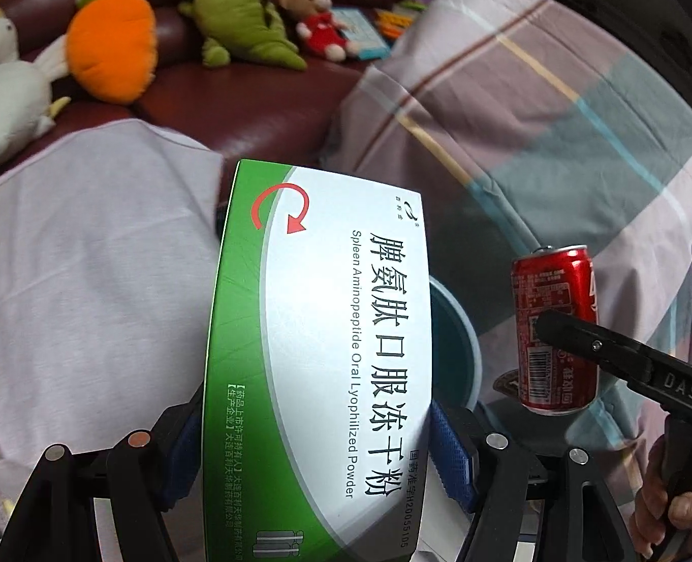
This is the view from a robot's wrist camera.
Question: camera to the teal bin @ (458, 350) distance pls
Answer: 36.3 cm

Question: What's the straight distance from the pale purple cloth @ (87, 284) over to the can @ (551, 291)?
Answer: 33.1 cm

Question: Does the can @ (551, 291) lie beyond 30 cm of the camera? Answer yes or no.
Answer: No

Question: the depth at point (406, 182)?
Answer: 40.5 cm

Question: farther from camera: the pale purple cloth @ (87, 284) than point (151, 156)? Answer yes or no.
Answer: No

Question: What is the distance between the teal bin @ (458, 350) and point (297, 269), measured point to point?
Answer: 32.1 cm

